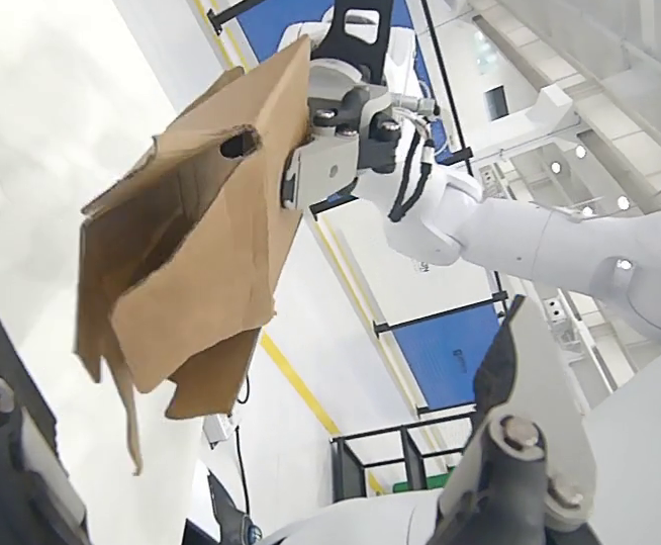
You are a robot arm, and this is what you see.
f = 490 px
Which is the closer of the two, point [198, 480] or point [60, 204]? point [60, 204]
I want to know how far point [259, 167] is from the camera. 5.4 inches
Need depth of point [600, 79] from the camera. 213.4 inches
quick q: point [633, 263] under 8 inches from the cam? no
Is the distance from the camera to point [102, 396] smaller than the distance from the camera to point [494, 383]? no
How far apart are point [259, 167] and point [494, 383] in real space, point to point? 3.2 inches
